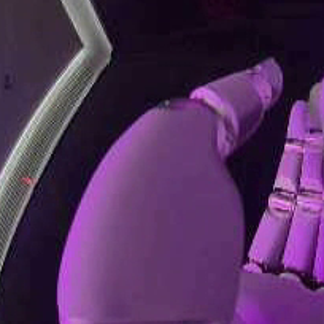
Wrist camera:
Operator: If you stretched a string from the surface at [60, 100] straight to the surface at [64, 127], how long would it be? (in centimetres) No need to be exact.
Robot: 19
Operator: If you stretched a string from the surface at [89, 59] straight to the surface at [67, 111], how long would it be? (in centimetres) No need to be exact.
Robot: 43
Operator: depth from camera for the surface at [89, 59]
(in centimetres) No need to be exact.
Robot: 194
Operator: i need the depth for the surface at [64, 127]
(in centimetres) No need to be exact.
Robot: 187
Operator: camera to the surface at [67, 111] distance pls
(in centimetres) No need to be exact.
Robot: 187
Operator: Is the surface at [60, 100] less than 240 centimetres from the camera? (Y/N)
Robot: Y
